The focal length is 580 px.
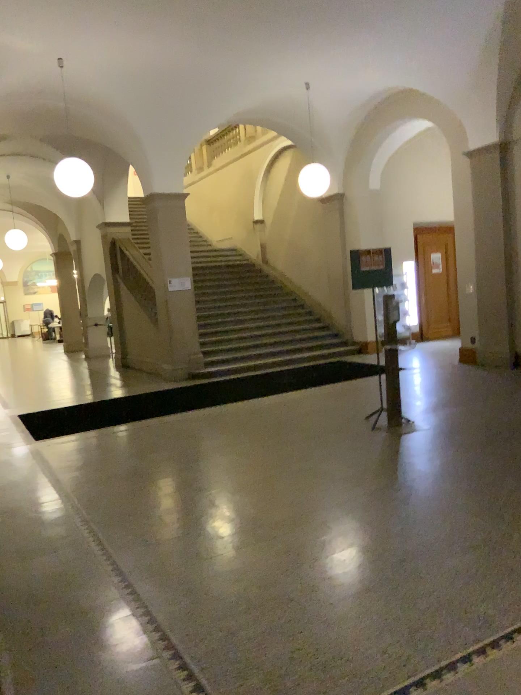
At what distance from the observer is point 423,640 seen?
93.8 inches

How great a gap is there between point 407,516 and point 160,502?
1733 millimetres

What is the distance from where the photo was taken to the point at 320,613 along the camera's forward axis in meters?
2.63

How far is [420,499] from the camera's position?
3863 mm

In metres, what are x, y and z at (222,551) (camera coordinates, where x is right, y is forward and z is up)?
(-0.21, 3.33, -1.21)

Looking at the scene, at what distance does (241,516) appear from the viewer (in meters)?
3.83

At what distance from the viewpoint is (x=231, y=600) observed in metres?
2.80

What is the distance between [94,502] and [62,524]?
38 cm

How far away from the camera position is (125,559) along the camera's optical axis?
3312 millimetres

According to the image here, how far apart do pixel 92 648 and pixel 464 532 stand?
6.87ft

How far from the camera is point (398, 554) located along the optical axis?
3.13 m

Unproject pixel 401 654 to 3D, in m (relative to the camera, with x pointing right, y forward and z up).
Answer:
(0.57, 2.31, -1.25)

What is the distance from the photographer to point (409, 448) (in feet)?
16.2

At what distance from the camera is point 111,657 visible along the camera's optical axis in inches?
95.5

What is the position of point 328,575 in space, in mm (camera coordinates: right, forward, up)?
(353, 2963, -1205)
